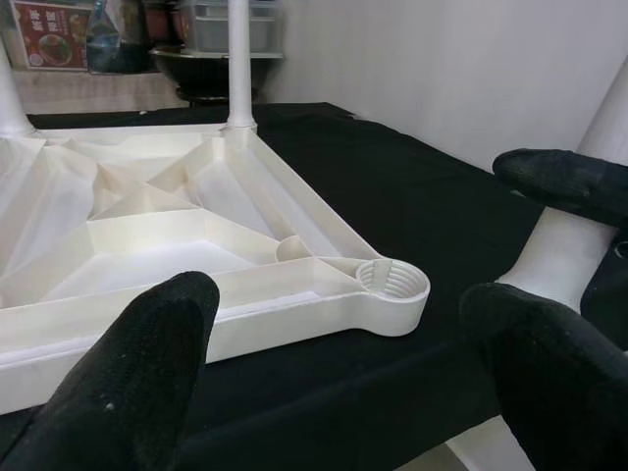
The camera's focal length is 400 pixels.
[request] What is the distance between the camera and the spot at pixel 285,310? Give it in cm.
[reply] Depth: 25.9 cm.
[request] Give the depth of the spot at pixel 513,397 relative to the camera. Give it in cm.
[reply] 8.2 cm, roughly.
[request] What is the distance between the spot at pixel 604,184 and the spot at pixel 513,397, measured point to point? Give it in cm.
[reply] It's about 14.4 cm.
